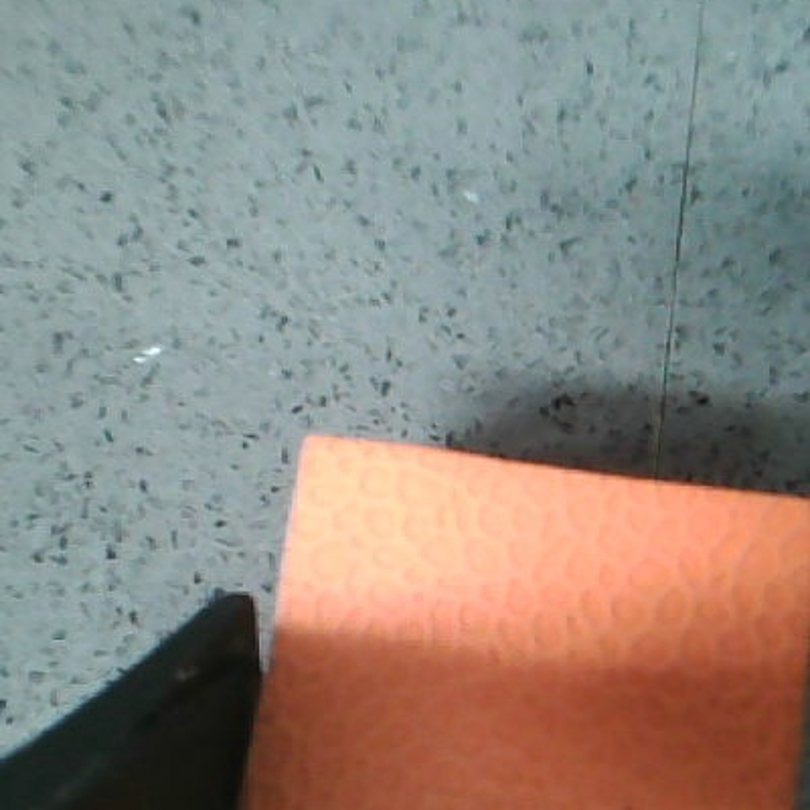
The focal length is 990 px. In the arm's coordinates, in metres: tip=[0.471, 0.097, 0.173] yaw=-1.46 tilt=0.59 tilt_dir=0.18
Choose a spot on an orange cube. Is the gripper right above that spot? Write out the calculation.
Orange cube: pixel (535, 675)
Spot straight below the gripper: (569, 657)
Gap right in the image ≈ -0.004 m
Gap up in the image ≈ -0.002 m
Image right, in the arm's axes = (cos(yaw), sin(yaw)) = (cos(-1.46), sin(-1.46)) = (0.111, -0.994)
Image up, in the arm's axes = (-sin(yaw), cos(yaw)) = (0.994, 0.111)
Move = gap right × image right + gap up × image up = -0.004 × (0.111, -0.994) + (-0.002) × (0.994, 0.111) = (-0.002, 0.004) m
Target = tip + move = (0.471, 0.097) + (-0.002, 0.004) = (0.469, 0.101) m
Distance to move = √((-0.002)² + 0.004²) = 0.004 m
Lined up (within 0.02 m)? 0.004 < 0.02, so yes
